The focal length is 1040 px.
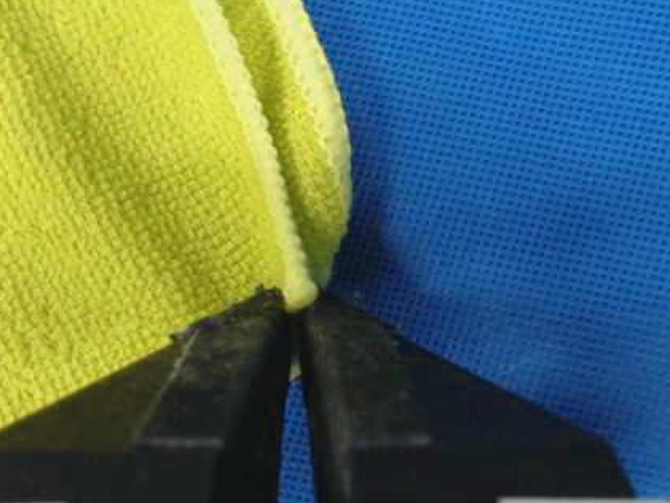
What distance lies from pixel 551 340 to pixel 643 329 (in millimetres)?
14

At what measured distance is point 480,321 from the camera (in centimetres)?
16.2

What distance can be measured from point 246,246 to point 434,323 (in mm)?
33

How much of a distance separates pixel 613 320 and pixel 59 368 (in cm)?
8.8

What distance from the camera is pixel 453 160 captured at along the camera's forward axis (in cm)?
16.3

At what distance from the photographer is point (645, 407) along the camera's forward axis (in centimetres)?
16.1

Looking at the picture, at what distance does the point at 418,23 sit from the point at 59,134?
60 millimetres

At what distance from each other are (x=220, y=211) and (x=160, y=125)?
17 mm

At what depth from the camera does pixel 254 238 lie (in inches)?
6.63

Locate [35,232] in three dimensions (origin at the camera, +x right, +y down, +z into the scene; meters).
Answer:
(-0.049, -0.003, 0.168)

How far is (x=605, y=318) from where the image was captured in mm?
162

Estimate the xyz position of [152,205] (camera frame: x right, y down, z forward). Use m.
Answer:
(-0.030, -0.008, 0.169)

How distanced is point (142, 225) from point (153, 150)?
1.3 cm

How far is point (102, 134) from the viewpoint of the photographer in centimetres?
16.9

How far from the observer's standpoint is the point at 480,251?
0.162 meters

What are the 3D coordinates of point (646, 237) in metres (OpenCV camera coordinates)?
(0.048, -0.002, 0.163)

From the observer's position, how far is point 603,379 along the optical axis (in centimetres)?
16.1

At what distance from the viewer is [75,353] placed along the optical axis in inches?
6.58
